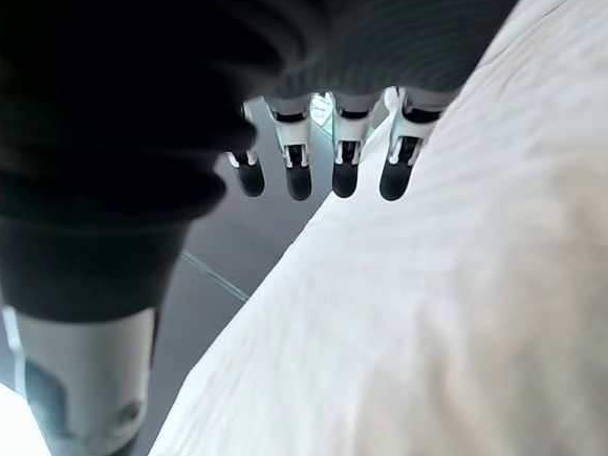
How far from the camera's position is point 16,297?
0.194ft

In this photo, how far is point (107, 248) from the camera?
0.06 metres

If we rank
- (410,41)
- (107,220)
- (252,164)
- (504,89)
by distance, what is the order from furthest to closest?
(504,89), (252,164), (410,41), (107,220)

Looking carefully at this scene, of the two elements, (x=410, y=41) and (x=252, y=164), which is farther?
(x=252, y=164)

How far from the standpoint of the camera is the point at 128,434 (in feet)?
0.25

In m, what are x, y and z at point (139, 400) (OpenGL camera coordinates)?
(-0.040, -0.043, -0.077)

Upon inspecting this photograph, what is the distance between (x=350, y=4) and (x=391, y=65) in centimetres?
2.4

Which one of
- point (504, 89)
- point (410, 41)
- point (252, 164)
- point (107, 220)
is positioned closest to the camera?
point (107, 220)

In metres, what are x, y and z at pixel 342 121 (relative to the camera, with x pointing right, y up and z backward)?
(0.018, 0.050, -0.161)

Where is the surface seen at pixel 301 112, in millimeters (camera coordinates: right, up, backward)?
(-1, 54, -160)

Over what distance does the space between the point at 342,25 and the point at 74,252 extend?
0.07 m

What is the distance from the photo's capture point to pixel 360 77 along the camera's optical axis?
0.310 ft

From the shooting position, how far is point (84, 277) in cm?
5.9

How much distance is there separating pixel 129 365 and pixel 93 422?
0.02 m

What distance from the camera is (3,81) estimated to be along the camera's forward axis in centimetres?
4.8

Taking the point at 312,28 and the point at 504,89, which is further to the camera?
the point at 504,89

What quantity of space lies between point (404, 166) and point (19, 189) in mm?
156

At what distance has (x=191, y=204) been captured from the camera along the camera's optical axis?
0.211 ft

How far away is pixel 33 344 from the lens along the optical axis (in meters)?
0.06

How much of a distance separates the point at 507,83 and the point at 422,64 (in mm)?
373

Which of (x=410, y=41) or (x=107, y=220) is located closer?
(x=107, y=220)

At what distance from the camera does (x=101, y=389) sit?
69 millimetres
